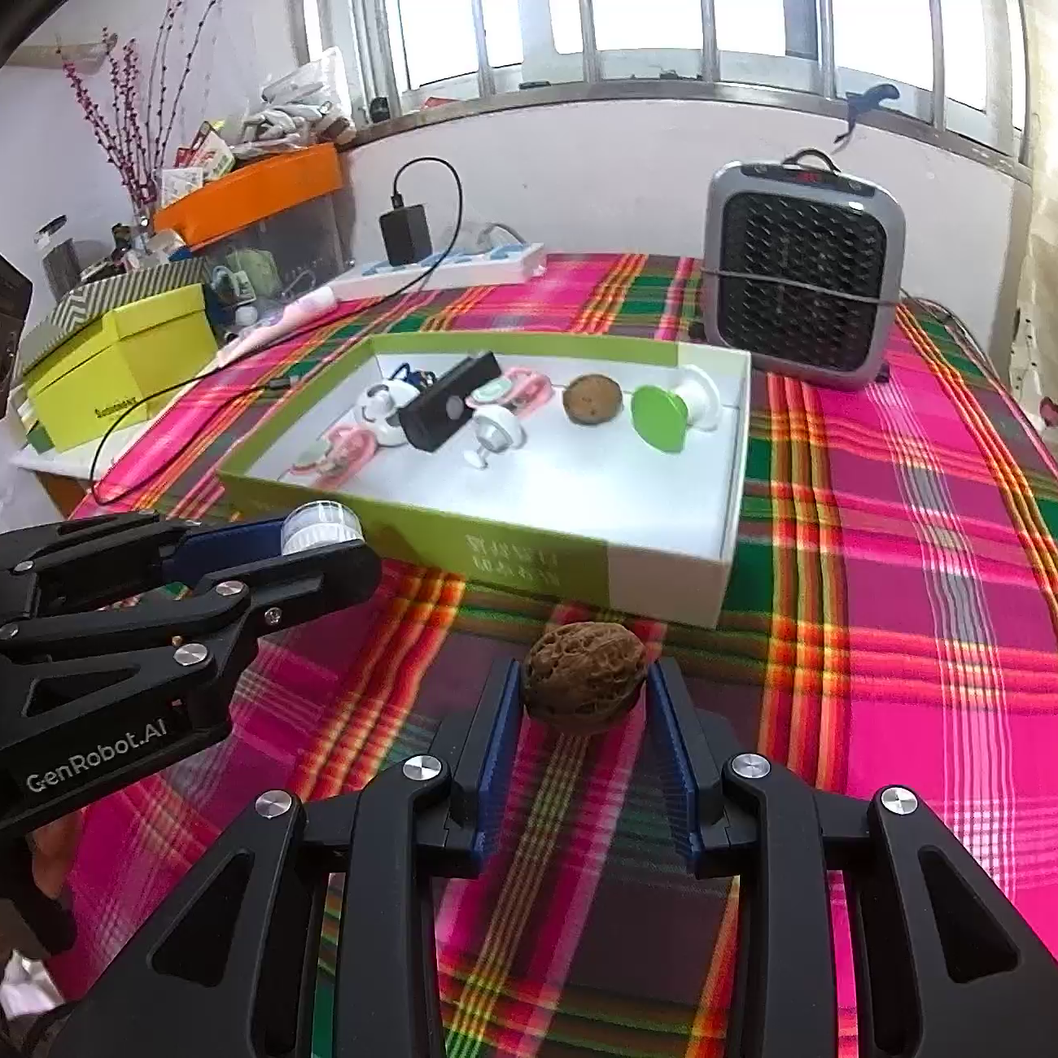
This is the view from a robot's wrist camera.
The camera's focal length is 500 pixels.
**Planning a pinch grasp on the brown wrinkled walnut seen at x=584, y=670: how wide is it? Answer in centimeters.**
2.8 cm.

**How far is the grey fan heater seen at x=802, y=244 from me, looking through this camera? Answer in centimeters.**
21.3 cm.

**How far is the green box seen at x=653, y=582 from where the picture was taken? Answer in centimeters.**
15.6 cm.

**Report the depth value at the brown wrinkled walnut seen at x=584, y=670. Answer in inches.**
4.2 in.

